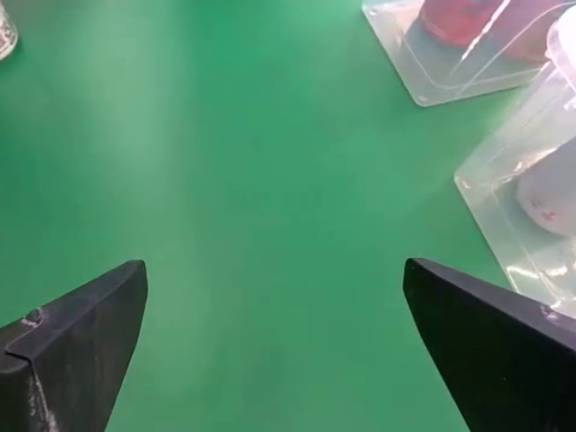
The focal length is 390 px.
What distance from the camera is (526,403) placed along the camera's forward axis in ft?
0.251

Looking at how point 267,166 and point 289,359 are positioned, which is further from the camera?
point 267,166

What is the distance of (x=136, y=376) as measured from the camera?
0.251m

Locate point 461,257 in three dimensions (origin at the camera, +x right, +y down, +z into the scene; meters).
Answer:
(0.136, 0.033, 0.324)

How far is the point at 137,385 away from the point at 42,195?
0.165m

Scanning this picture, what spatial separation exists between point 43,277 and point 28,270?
0.044 feet

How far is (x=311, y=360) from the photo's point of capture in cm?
27.4

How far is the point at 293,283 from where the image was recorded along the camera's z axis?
293mm

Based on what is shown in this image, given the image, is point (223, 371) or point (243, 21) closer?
point (223, 371)

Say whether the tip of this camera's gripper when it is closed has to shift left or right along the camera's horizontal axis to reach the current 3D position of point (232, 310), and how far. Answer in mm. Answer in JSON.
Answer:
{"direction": "left", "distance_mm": 40}

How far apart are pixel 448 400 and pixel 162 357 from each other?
0.198 meters

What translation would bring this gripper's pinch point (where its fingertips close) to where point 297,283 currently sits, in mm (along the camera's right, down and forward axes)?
(6, 32, 184)

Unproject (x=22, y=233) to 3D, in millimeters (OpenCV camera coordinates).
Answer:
(-201, 13, 275)

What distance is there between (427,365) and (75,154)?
31.7 cm

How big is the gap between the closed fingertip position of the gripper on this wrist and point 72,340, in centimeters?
5.8

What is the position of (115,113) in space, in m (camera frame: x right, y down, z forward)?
(-0.151, -0.090, 0.329)

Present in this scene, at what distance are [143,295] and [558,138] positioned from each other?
25.8 centimetres

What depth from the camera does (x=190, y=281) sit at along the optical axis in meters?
0.282

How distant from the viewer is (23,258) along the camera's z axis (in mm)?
269

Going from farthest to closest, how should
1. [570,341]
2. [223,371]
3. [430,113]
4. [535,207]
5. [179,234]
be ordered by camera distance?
1. [430,113]
2. [535,207]
3. [179,234]
4. [223,371]
5. [570,341]

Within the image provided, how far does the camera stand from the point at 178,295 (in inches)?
10.88

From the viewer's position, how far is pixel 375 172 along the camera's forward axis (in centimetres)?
34.3

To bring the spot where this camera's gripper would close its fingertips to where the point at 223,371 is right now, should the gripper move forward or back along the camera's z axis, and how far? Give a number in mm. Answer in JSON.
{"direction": "forward", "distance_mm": 152}

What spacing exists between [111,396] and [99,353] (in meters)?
0.014

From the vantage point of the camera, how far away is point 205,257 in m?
0.291

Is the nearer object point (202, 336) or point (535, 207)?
point (202, 336)

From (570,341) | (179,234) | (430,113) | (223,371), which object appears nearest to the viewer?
(570,341)
